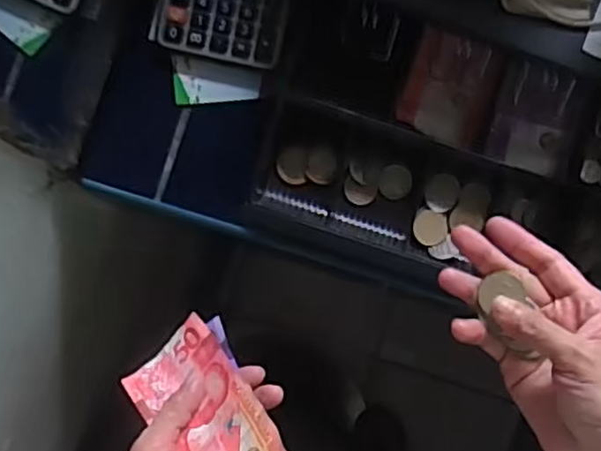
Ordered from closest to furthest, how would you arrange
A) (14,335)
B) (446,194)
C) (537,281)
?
(537,281) → (446,194) → (14,335)

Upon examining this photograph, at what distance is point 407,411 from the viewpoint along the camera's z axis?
1.28 m

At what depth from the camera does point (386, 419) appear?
1.26 metres

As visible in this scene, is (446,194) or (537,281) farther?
(446,194)

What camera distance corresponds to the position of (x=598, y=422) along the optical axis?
1.016ft

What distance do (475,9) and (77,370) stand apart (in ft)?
1.74

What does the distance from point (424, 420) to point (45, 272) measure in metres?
0.89

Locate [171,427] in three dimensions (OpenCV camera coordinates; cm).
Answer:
(-7.4, 11.8, 37.7)

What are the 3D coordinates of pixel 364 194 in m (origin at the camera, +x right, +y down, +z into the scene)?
(0.051, -0.021, 0.515)

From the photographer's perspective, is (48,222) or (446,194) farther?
(48,222)

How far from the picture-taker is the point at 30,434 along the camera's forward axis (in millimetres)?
651

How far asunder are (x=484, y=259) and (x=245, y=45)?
12.07 inches

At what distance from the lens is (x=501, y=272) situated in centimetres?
35.6

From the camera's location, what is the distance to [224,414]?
378 mm

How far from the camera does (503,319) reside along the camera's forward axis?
13.47 inches

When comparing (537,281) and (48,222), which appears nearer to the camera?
(537,281)

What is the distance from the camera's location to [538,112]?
529mm

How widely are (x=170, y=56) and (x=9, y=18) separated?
0.14 m

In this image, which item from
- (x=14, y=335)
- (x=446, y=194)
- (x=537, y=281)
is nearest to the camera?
(x=537, y=281)

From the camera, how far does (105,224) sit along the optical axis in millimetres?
690

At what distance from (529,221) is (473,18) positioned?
0.521ft

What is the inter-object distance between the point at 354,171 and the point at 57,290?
12.01 inches

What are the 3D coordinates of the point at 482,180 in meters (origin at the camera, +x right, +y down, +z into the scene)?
(0.141, -0.033, 0.502)
